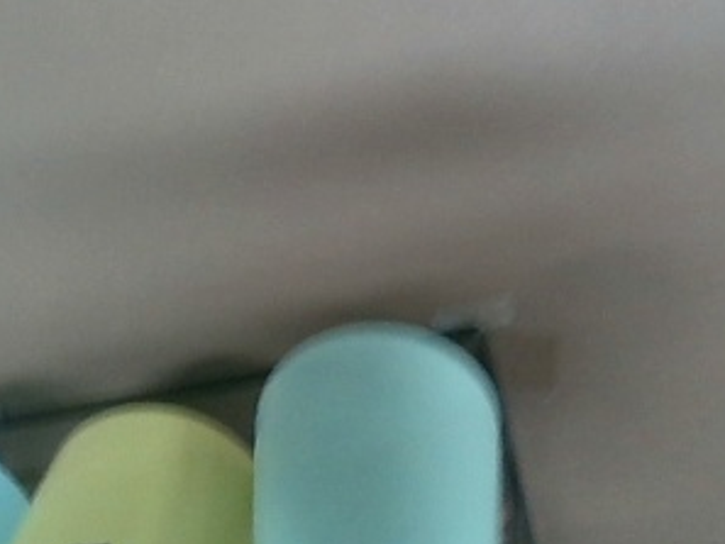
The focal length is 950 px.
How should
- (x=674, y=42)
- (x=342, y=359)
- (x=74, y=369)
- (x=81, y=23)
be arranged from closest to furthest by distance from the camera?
1. (x=342, y=359)
2. (x=674, y=42)
3. (x=81, y=23)
4. (x=74, y=369)

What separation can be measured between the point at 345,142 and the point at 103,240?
103 millimetres

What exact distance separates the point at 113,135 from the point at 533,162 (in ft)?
0.52

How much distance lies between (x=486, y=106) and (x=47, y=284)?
18.7 centimetres

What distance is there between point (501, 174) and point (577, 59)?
51 mm

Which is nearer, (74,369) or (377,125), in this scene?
(377,125)

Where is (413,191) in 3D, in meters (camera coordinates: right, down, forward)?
(0.020, -0.031, 0.358)

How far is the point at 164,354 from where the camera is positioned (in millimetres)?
390

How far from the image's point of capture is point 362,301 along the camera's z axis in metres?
0.37

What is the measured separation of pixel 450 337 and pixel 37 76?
18.5 cm

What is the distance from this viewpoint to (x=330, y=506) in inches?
9.06

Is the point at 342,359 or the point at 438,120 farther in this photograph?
the point at 438,120

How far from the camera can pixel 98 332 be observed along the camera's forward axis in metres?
0.39

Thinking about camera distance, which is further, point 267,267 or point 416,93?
point 267,267

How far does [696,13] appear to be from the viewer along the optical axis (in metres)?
0.33

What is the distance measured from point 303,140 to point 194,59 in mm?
50

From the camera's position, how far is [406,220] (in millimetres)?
361

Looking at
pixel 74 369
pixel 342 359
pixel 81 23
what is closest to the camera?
pixel 342 359

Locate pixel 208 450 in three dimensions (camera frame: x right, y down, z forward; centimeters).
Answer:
(-4.7, 5.5, 30.5)

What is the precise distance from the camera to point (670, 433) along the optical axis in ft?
1.22

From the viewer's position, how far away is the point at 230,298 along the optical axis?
14.96 inches

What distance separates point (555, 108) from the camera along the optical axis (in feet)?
1.12

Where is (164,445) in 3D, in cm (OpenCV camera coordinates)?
(-6.0, 5.3, 30.1)
